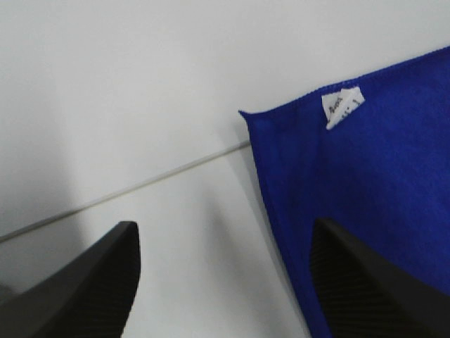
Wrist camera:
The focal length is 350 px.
Query: If the hand keeps moving straight where it points, how far until the fingertips are level with the small white tag near (339, 103)? Give it in cm.
Result: 11.0 cm.
Query: need to line up on the small white tag near (339, 103), how much each way
Give it in cm.
Result: Right: 7.4 cm; up: 2.5 cm.
Query: Determine the left-right offset of the blue towel near (374, 172) from the fingertips. Give it in cm.
Result: Right: 9.2 cm.
Query: Along the direction of approach, how far does the blue towel near (374, 172) lie ahead of the tips? Give it in cm.
Result: 8.9 cm.
